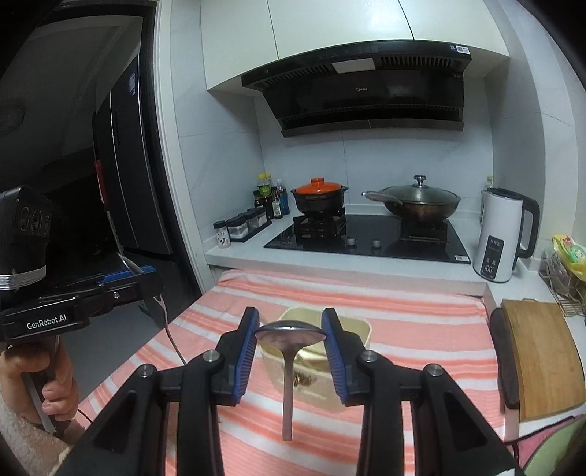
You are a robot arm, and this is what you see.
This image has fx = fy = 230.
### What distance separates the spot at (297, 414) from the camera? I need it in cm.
Maybe 32.0cm.

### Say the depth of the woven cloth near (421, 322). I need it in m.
The camera is 0.454m from the woven cloth near (421, 322).

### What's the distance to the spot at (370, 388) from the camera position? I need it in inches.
The depth is 2.4in.

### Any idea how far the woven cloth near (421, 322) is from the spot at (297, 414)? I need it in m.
They're about 0.348m apart.

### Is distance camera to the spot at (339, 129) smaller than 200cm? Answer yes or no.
yes

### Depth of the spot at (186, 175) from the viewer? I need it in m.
Depth: 0.788m.

